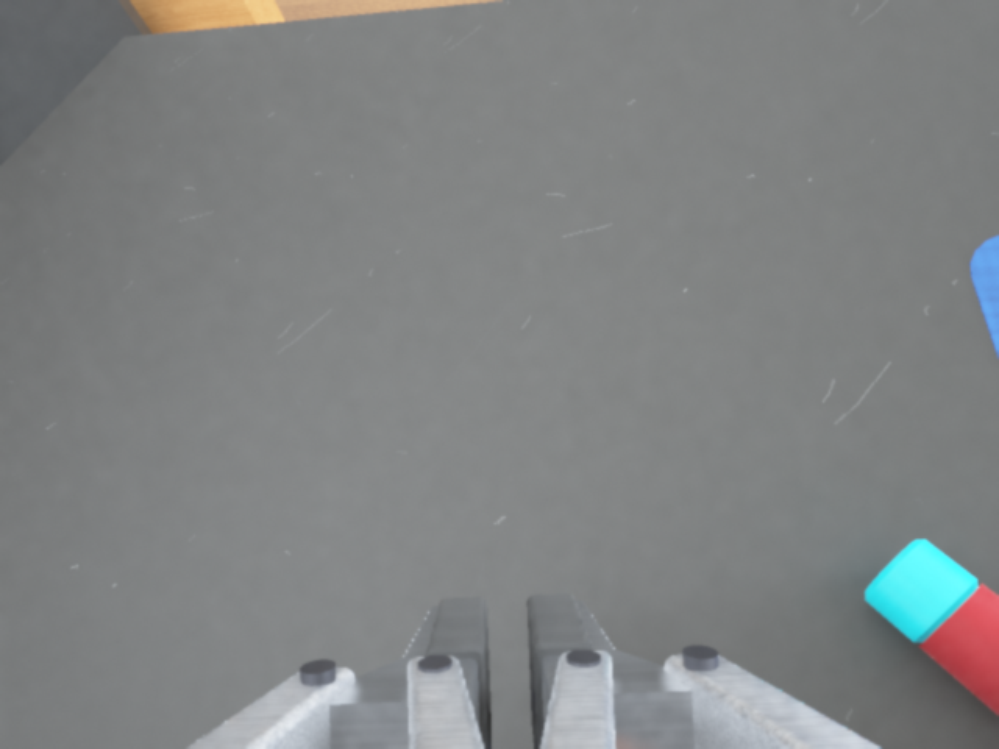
Prompt: gap between jaw tips and the point at (248, 252), in mm? No need to be exact.
Response: 190

Prompt: gap between jaw tips and the point at (682, 331), in mm? No need to be exact.
Response: 102

Prompt: gap between jaw tips and the point at (113, 81), in mm? No need to be exact.
Response: 388

